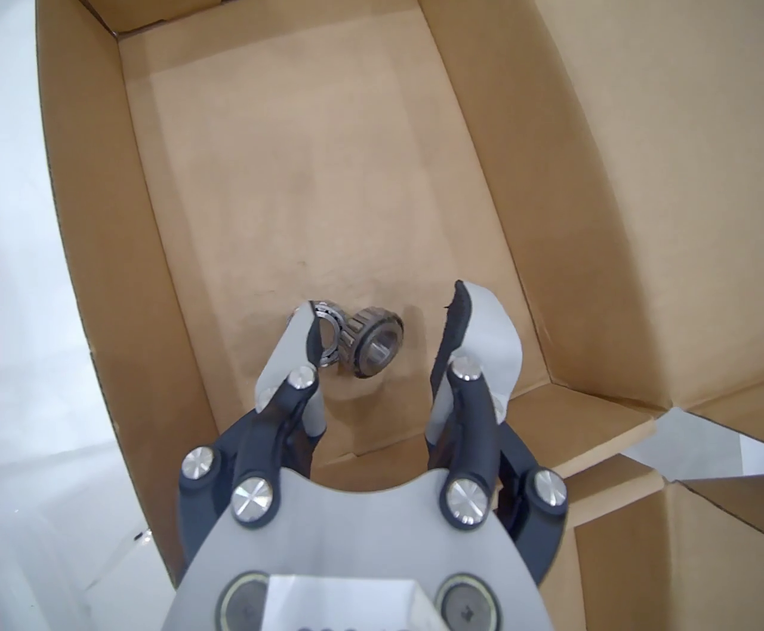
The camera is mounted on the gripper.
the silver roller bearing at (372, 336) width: 3.6 cm
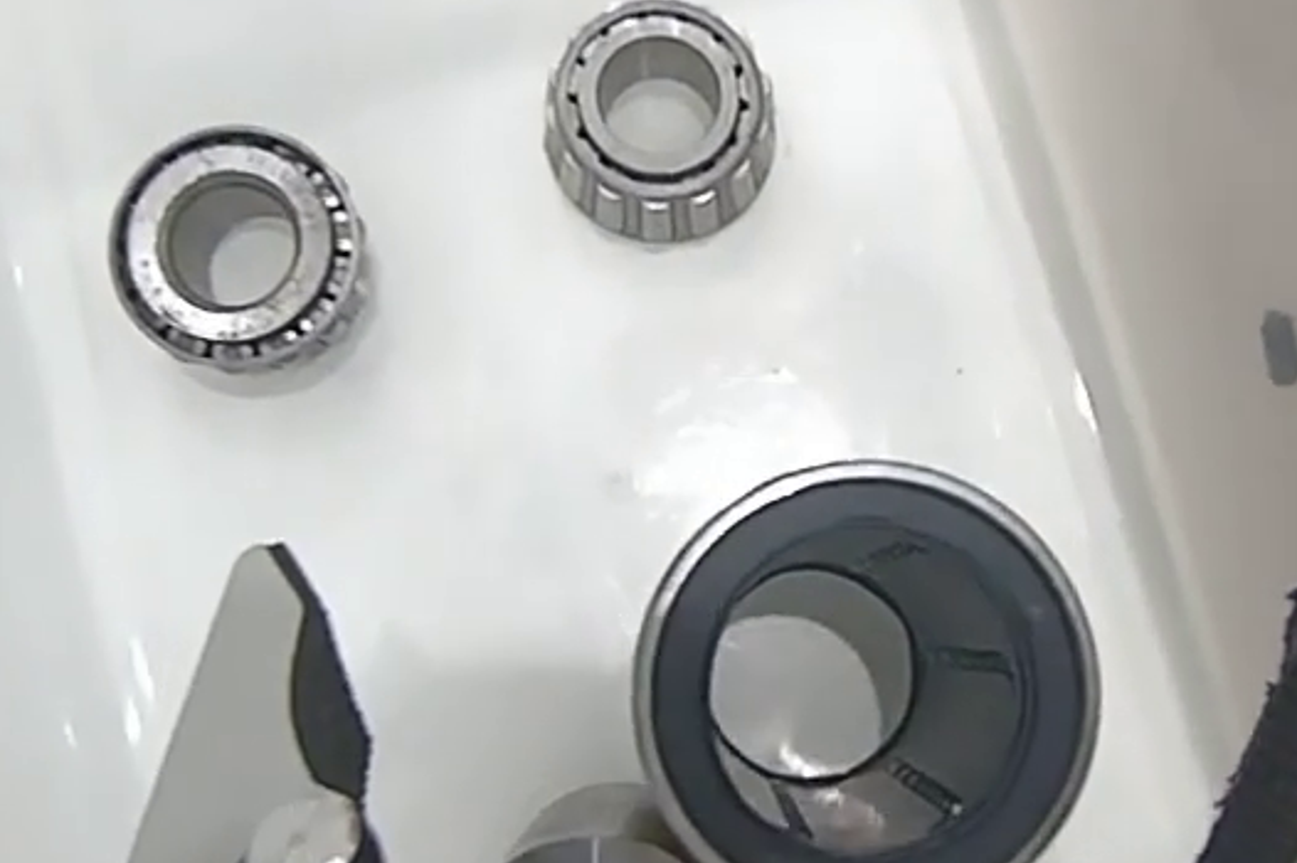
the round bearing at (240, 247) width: 3.7 cm
